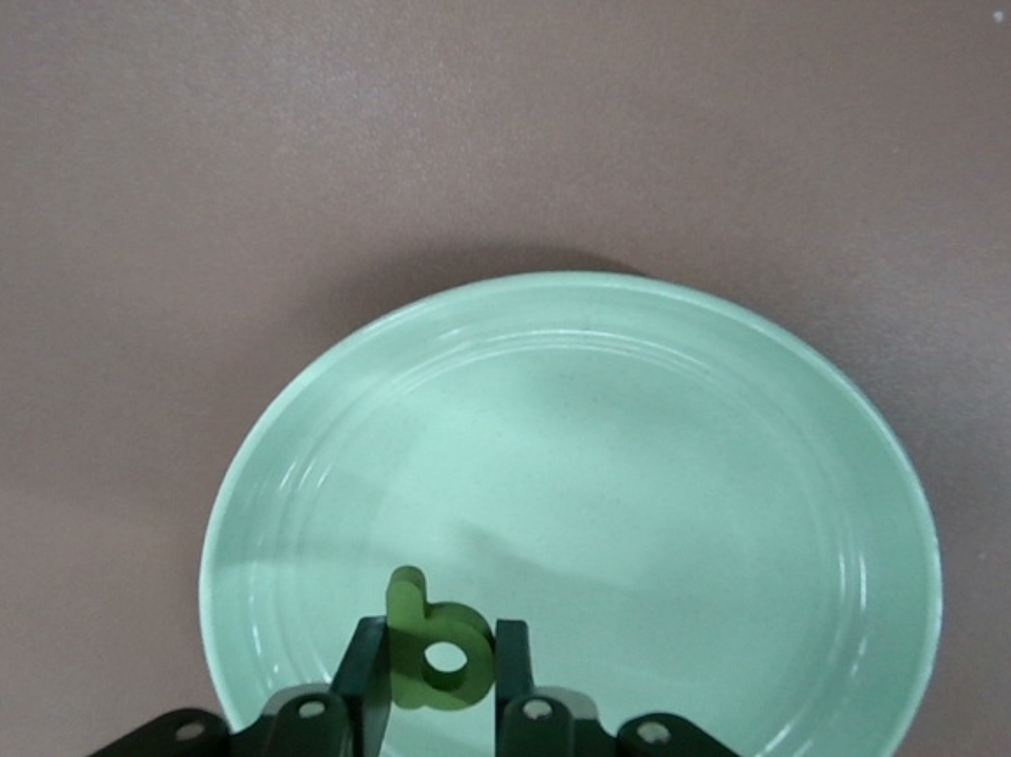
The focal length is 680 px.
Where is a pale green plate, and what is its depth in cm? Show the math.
Pixel: (614, 462)
Edges: (230, 471), (938, 576)
Apparent size = √((938 - 230)² + (576 - 471)²) = 716 px
Real size ≈ 18.4 cm
Depth = focal length · real size / apparent size = 680 · 18.4 / 716 = 17.5 cm
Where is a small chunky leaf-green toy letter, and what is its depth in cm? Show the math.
Pixel: (420, 625)
Edges: (389, 640), (493, 634)
Apparent size = √((493 - 389)² + (640 - 634)²) = 104 px
Real size ≈ 2.3 cm
Depth = focal length · real size / apparent size = 680 · 2.3 / 104 = 15.0 cm
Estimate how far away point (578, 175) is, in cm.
17.5
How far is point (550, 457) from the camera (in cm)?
19.3
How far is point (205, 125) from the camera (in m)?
0.176
